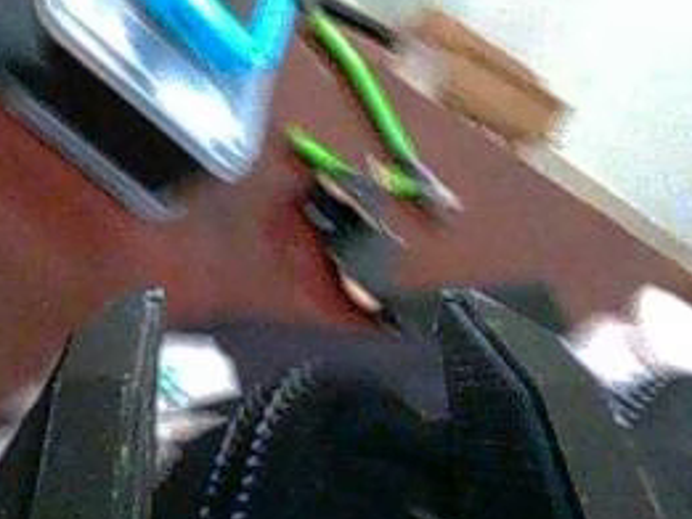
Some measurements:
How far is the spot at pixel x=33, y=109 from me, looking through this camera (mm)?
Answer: It's roughly 305 millimeters from the lens.
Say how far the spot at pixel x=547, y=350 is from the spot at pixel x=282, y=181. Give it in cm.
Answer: roughly 31.7 centimeters
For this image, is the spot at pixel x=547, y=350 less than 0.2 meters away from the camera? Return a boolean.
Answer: true
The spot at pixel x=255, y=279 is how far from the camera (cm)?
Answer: It's about 36.6 centimeters away.
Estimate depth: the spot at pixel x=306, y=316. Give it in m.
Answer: It's about 0.380 meters away.
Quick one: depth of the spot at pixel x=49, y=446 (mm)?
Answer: Roughly 79 millimeters from the viewpoint.
